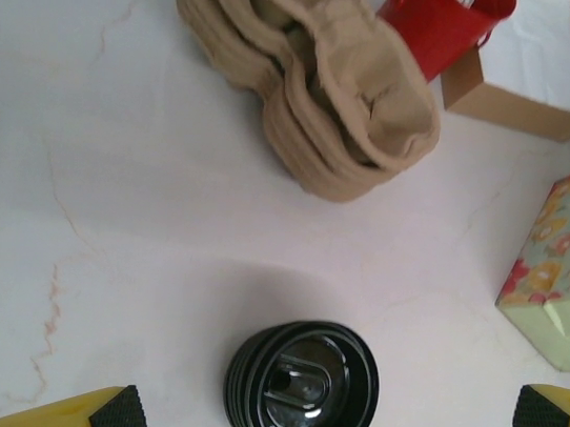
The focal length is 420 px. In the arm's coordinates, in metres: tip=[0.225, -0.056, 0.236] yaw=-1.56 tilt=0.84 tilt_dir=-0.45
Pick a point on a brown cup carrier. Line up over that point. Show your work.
Brown cup carrier: at (350, 113)
Spot straight below the gripper: (185, 382)
Gap right in the image ≈ 0.071 m
Gap up in the image ≈ 0.161 m
Image right, in the arm's axes = (cos(yaw), sin(yaw)) = (cos(-1.56), sin(-1.56)) = (0.011, -1.000)
Image up, in the arm's axes = (-sin(yaw), cos(yaw)) = (1.000, 0.011)
Move = gap right × image right + gap up × image up = 0.071 × (0.011, -1.000) + 0.161 × (1.000, 0.011) = (0.162, -0.069) m
Target = tip + move = (0.225, -0.056) + (0.162, -0.069) = (0.387, -0.125) m
Length of the move = √(0.162² + (-0.069)²) = 0.176 m
Lined up already (within 0.02 m)? 0.176 ≥ 0.02, so no
